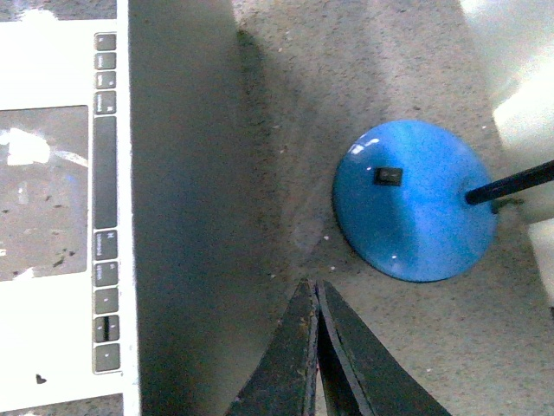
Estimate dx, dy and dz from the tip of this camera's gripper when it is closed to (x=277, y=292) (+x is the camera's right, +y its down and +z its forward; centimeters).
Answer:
(-0.8, 3.9, 16.6)

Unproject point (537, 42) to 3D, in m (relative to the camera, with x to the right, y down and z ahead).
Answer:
(0.244, -0.159, 0.322)

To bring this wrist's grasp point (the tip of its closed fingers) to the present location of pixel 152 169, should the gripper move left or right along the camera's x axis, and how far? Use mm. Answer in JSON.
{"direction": "left", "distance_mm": 40}

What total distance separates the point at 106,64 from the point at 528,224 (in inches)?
15.57

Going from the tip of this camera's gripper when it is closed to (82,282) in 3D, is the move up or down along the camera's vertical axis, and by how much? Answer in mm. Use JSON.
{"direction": "down", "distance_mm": 29}

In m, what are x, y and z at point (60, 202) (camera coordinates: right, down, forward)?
(-0.166, -0.008, 0.260)

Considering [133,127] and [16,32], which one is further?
[16,32]

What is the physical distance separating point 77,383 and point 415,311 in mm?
251

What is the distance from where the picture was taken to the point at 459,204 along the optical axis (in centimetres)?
27.2

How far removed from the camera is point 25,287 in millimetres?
243

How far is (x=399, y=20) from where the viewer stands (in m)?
0.347

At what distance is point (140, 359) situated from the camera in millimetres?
70

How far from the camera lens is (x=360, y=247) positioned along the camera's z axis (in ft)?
0.896

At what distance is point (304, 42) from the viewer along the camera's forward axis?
1.074 feet

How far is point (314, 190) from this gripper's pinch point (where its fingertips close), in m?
0.196

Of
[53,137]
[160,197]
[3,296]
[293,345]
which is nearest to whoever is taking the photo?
[293,345]

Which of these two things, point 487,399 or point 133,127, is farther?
point 487,399

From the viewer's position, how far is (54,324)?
23.9 cm

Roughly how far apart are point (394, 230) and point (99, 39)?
30.0cm

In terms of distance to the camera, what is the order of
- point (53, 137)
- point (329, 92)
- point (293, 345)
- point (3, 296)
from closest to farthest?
1. point (293, 345)
2. point (3, 296)
3. point (53, 137)
4. point (329, 92)

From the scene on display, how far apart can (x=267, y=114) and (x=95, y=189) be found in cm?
15.4

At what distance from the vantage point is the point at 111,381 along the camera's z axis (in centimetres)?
23.3

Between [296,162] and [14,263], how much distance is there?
8.92 inches

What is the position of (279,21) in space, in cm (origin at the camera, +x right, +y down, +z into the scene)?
(0.2, -18.5, 33.1)

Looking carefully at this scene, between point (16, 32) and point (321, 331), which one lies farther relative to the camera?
point (16, 32)

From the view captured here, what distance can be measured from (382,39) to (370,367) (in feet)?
1.145

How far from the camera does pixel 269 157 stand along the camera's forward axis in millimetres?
294
